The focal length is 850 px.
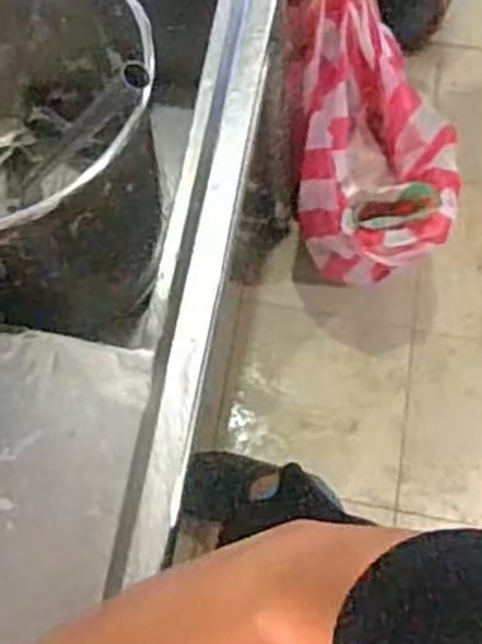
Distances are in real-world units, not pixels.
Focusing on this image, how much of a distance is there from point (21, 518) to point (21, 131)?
1.563ft

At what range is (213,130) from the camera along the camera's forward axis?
695 millimetres

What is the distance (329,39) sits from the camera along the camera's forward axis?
1064 millimetres

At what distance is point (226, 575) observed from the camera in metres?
0.359

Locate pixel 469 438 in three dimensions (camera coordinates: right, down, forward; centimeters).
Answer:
(35.8, 17.8, 138.4)

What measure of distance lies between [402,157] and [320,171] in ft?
0.461

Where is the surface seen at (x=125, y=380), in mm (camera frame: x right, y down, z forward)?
(-86, 42, 639)

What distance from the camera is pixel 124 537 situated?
59.8cm

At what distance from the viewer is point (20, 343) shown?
2.158 feet

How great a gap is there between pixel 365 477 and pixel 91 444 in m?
0.813

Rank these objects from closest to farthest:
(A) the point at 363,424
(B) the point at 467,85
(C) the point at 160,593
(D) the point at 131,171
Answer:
1. (C) the point at 160,593
2. (D) the point at 131,171
3. (A) the point at 363,424
4. (B) the point at 467,85

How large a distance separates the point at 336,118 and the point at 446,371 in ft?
1.625

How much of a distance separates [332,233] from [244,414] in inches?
15.64

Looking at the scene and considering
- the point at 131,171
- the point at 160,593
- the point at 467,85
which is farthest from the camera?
the point at 467,85

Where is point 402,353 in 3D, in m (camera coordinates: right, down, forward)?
(0.261, 0.048, 1.400)

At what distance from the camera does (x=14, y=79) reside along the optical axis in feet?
2.884

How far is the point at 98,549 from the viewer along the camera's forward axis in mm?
612

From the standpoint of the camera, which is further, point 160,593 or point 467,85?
point 467,85

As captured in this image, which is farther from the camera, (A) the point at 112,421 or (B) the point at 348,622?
(A) the point at 112,421

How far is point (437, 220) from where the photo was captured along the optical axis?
3.625ft

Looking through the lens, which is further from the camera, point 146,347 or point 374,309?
point 374,309

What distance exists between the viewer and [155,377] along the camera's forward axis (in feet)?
2.093

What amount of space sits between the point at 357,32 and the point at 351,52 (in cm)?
3.0
